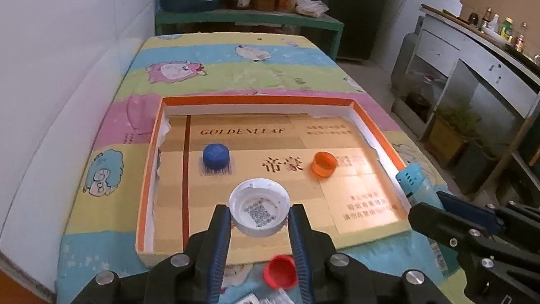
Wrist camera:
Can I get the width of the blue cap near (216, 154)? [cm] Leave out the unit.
2.9
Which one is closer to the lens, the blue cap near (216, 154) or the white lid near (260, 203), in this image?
white lid
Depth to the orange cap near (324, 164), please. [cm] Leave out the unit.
29.7
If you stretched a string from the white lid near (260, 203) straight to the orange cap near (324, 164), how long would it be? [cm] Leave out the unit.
18.4
